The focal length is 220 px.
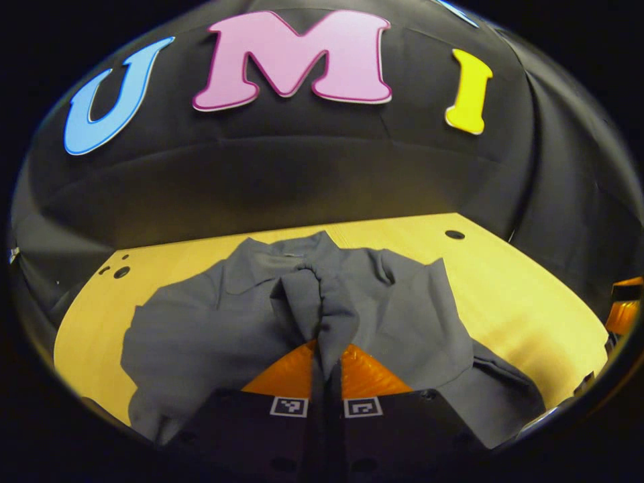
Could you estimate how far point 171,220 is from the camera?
0.43 metres

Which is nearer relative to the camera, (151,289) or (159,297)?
(159,297)

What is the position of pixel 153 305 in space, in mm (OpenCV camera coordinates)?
(-260, 110, 242)

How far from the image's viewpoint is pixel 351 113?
0.33m

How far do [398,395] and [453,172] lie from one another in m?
0.54

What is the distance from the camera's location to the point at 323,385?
0.08 meters

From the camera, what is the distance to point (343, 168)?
42.0 centimetres

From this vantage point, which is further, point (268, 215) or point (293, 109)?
point (268, 215)

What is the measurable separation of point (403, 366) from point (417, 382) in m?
0.03

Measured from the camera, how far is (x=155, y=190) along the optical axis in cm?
35.7

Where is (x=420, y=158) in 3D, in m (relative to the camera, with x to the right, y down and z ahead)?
(0.224, -0.216, 0.420)

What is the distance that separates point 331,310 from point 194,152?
1.316 feet

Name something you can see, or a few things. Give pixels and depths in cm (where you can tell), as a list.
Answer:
- wooden table [523, 295]
- grey collared shirt [410, 315]: 24.1 cm

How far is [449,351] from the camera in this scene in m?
0.17

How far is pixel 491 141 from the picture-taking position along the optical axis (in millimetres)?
350

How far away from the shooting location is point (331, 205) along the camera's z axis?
48.9 cm

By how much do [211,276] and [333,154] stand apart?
351mm

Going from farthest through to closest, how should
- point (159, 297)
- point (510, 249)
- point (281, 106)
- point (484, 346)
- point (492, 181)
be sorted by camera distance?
point (492, 181), point (510, 249), point (281, 106), point (159, 297), point (484, 346)
